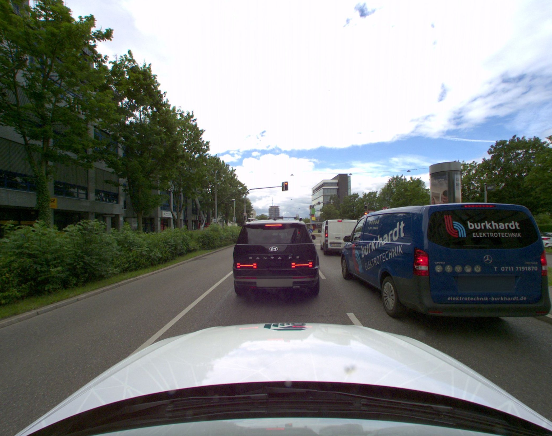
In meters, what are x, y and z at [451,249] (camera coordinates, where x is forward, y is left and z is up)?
(3.33, -2.33, -0.42)

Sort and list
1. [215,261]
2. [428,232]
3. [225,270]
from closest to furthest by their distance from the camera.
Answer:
[428,232] < [225,270] < [215,261]

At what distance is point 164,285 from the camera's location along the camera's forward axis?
7.38 metres

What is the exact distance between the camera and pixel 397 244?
13.3 feet

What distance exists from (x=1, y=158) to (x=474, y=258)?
21.4 metres

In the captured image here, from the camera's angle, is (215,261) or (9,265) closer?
(9,265)

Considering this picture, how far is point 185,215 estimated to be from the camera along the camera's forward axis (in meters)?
36.3

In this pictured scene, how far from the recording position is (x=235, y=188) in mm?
50768

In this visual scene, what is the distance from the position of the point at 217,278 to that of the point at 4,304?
14.9ft

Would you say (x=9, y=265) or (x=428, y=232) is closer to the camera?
(x=428, y=232)

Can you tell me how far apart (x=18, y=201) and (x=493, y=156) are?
154ft

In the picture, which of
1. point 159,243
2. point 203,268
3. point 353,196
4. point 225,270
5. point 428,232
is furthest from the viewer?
point 353,196

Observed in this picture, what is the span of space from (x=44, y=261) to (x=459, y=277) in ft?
27.3

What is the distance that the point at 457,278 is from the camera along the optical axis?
3307 millimetres

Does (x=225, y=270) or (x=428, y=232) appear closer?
(x=428, y=232)

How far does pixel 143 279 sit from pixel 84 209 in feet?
52.5

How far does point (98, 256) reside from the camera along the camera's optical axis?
24.1 ft

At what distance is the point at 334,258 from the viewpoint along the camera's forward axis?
1184 centimetres

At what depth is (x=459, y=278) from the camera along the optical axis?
3.31 metres

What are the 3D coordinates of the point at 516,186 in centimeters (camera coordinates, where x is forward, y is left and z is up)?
(3144, -3013, 390)

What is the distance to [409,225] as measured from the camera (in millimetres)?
3828

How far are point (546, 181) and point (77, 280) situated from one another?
122 feet

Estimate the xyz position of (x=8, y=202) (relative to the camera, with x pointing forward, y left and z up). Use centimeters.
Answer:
(1474, 1496, 84)
